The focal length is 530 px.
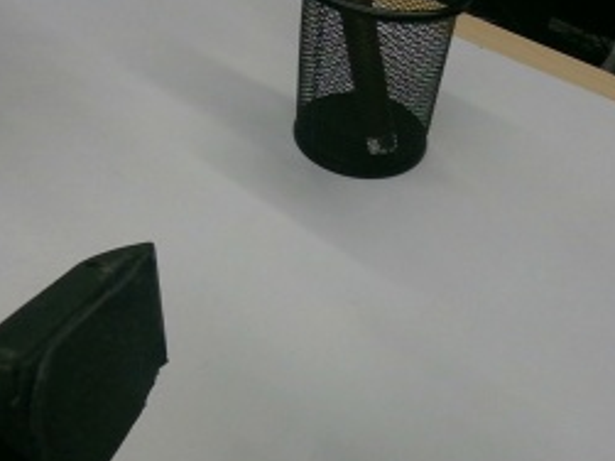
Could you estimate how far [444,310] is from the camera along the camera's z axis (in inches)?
9.51

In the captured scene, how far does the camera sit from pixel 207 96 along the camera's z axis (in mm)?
351

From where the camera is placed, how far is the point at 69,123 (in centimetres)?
32.2

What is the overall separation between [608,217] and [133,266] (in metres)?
0.291

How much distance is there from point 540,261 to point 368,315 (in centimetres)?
9.9

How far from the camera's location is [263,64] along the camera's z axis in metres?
0.384

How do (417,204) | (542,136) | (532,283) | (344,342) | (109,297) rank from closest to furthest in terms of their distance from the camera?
1. (109,297)
2. (344,342)
3. (532,283)
4. (417,204)
5. (542,136)

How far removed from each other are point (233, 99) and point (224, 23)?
0.108 m

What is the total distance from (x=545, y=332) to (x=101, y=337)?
0.215 m

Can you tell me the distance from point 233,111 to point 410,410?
0.710ft

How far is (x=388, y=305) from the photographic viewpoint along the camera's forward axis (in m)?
0.242

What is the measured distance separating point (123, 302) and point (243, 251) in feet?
0.599

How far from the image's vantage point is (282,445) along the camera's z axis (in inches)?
7.71

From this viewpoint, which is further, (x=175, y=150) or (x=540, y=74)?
(x=540, y=74)

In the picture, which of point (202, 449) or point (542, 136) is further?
point (542, 136)

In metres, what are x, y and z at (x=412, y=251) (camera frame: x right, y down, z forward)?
(0.054, 0.011, 0.266)

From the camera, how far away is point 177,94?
352 mm

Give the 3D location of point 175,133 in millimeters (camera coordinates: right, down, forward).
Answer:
(-77, -57, 321)

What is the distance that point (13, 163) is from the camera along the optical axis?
29.6 centimetres

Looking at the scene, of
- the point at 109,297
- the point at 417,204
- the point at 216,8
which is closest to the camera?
the point at 109,297

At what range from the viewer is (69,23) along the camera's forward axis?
0.405 m

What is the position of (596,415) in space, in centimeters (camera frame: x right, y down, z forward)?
(11.9, 7.6, 20.8)
